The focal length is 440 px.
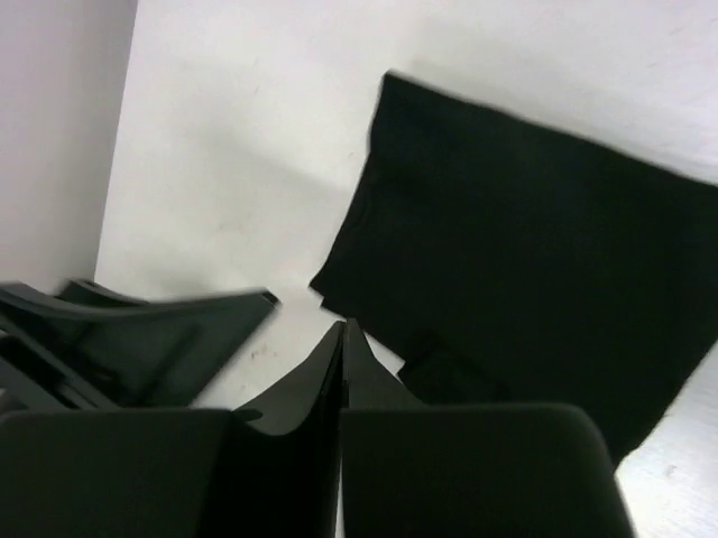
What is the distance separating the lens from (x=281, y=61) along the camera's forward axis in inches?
14.11

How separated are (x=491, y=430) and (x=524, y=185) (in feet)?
0.815

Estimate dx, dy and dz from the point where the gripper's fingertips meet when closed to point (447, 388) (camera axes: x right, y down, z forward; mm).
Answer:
(58, 52, 122)

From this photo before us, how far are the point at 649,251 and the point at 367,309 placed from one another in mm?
176

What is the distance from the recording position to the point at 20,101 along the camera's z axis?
1.524 ft

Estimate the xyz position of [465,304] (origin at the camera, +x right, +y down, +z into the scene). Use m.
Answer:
(0.065, 0.020, 0.275)

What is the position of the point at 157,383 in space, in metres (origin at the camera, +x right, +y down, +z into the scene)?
(-0.097, 0.053, 0.208)

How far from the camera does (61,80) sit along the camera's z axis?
0.486m

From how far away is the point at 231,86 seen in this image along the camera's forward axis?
391mm

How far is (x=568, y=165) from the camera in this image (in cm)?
24.4

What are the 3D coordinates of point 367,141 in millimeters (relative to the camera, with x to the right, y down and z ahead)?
(5, -94, 317)

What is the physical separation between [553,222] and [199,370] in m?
0.205

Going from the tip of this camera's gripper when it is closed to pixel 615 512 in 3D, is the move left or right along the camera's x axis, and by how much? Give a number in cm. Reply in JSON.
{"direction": "right", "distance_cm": 2.2}

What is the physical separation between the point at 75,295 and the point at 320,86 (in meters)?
0.222

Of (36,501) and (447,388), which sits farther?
(447,388)

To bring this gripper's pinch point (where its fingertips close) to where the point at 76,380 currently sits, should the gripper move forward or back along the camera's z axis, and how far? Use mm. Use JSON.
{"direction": "forward", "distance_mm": 43}

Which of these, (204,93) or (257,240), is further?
(204,93)

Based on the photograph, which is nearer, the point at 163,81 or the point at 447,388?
the point at 447,388

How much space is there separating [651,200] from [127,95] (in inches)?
19.96

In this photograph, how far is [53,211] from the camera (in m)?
0.528

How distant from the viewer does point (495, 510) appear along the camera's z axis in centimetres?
2.9

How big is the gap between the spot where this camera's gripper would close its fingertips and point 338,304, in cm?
18.6

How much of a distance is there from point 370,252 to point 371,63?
135 millimetres

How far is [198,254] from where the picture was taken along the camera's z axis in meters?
0.425

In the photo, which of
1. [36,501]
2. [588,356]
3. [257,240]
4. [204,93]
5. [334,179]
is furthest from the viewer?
[204,93]

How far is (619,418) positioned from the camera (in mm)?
234

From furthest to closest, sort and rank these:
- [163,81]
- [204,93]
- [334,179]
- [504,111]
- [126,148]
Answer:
[126,148], [163,81], [204,93], [334,179], [504,111]
